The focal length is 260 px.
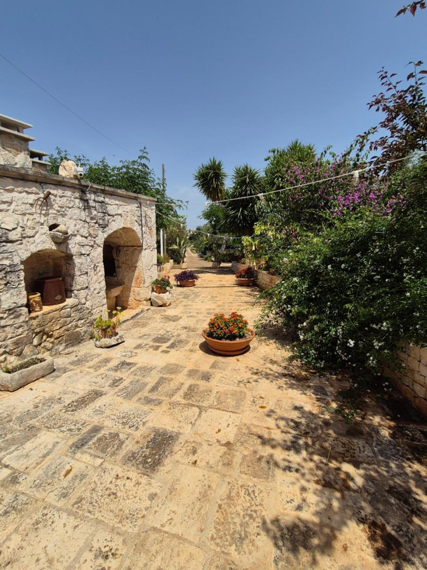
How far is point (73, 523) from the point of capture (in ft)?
6.07

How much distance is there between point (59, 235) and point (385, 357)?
5.20 m

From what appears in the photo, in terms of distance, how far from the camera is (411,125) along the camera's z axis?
3.42 metres

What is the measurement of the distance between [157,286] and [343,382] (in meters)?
5.54

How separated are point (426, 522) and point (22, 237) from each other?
5456mm

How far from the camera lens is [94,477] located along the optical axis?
219cm

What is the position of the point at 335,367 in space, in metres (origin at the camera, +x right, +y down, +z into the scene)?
(1.84, 1.23, 4.00)

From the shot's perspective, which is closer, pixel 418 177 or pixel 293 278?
pixel 418 177

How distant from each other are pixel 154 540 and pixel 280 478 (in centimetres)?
105

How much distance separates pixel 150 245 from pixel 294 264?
445 cm

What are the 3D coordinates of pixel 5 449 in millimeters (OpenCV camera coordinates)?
(-2028, 1590, 2461)

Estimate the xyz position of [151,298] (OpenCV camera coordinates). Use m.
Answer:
(-1.91, 0.39, 7.69)

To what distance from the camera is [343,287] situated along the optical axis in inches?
152

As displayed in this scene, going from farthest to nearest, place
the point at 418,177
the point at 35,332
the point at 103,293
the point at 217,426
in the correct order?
the point at 103,293
the point at 35,332
the point at 418,177
the point at 217,426

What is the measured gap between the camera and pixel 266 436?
2660mm

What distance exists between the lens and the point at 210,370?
13.1 ft

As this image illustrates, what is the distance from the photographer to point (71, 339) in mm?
4929

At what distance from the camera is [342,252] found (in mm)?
4083

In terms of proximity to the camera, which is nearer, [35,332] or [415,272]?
[415,272]

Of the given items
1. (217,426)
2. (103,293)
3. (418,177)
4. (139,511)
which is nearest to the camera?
(139,511)

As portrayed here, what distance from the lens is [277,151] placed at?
1242 cm

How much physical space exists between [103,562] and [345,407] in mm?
2681

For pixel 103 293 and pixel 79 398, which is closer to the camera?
pixel 79 398
